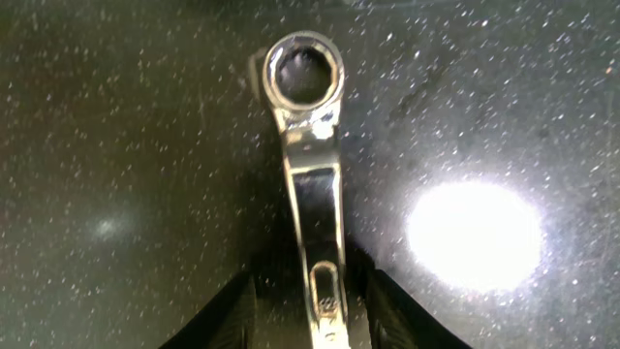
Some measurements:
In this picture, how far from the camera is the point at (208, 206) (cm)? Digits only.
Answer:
9.6
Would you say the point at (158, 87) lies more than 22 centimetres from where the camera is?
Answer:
no
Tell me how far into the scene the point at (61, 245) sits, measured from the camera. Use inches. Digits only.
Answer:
3.9
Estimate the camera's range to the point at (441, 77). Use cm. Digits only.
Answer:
8.8
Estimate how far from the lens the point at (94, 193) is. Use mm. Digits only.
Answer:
97
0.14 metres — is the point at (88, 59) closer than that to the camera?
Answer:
yes
